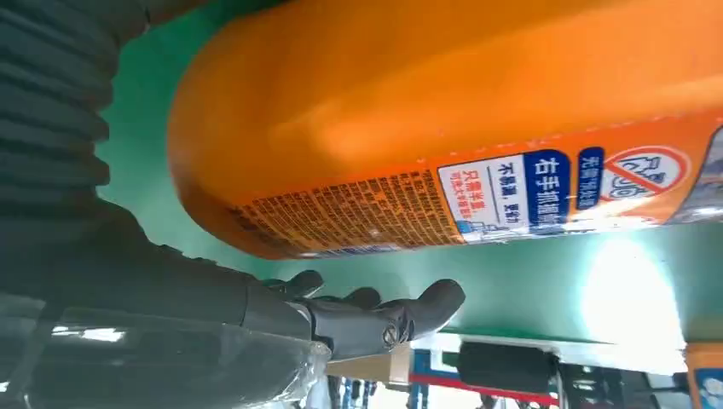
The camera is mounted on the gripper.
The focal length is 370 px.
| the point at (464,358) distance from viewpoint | 97.1 centimetres. |
